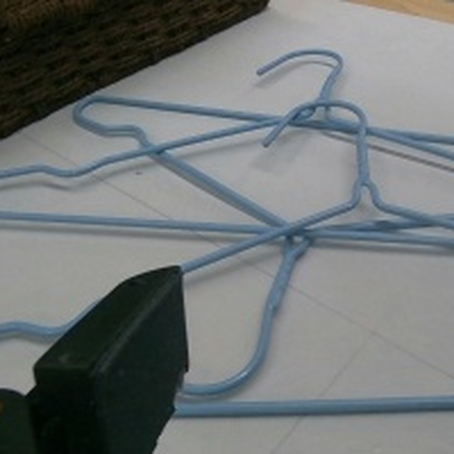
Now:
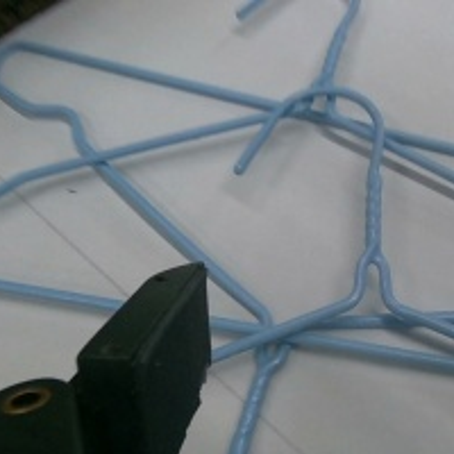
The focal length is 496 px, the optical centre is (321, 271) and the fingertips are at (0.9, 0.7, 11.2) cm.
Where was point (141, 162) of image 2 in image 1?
[190, 154]
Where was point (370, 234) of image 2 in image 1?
[361, 169]
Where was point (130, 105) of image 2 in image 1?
[180, 126]
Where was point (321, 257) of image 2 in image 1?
[326, 196]
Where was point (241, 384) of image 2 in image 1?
[273, 268]
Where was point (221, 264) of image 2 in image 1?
[252, 203]
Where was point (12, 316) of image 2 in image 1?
[92, 243]
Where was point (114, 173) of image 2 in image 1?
[170, 159]
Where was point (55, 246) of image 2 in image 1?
[126, 202]
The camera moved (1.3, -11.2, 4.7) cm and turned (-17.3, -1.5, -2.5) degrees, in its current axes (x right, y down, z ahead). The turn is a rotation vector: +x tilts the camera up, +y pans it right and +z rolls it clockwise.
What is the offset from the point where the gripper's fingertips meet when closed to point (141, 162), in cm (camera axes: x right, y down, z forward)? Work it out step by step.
Match in image 1: (190, 154)
Lens distortion: small
With the camera's turn undone = (190, 154) rotated by (17.3, 1.5, 2.5) degrees = (197, -27)
Parallax in y = -27 - 162 = -189 px
Pixels from centre = -27 - 271 = -298 px
Depth = (focal length * move down - pixels from centre * move ahead) / parallax = (496 * (-11.2) - (-298) * 4.7) / (-189) = (-5555.2 - (-1400.6)) / (-189) = -4154.6 / (-189) = 22.0 cm
Right of the camera = (x - centre x) * depth / focal length = (141 - 321) * 22.0 / 496 = -8.0 cm
Down from the camera = (y - centre y) * depth / focal length = (162 - 271) * 22.0 / 496 = -4.8 cm
Offset = (right, down, depth) - fingertips = (-8.0, -4.8, 22.0) - (0.9, 0.7, 11.2) = (-8.9, -5.5, 10.8) cm
If I closed now, would that point be between the fingertips? no
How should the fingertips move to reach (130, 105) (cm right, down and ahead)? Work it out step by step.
Match in image 1: (180, 126)
Lens distortion: small
With the camera's turn undone = (180, 126) rotated by (17.3, 1.5, 2.5) degrees = (185, -64)
Parallax in y = -64 - 105 = -169 px
Pixels from centre = -64 - 271 = -335 px
Depth = (focal length * move down - pixels from centre * move ahead) / parallax = (496 * (-11.2) - (-335) * 4.7) / (-169) = (-5555.2 - (-1574.5)) / (-169) = -3980.7 / (-169) = 23.6 cm
Right of the camera: about -9.2 cm
Down from the camera: about -8.0 cm
Offset = (right, down, depth) - fingertips = (-9.2, -8.0, 23.6) - (0.9, 0.7, 11.2) = (-10.1, -8.7, 12.4) cm
If I closed now, would that point be between the fingertips? no
